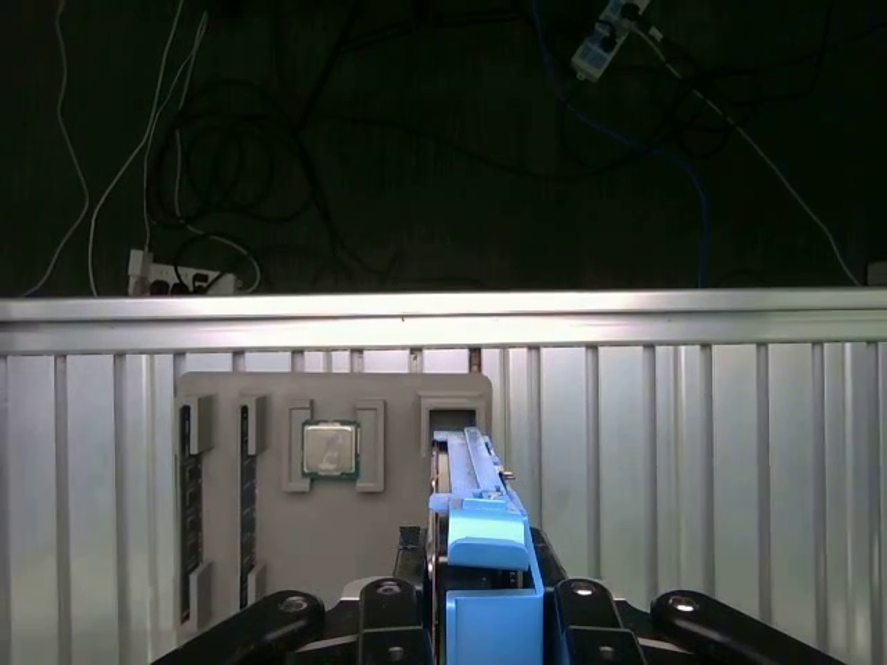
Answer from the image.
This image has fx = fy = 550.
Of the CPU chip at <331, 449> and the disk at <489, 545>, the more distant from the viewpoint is the CPU chip.
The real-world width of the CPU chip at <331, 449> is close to 0.04 metres.
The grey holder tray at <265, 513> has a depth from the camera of 0.36 metres.
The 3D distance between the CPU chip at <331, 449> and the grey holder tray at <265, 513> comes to 0.06 metres.
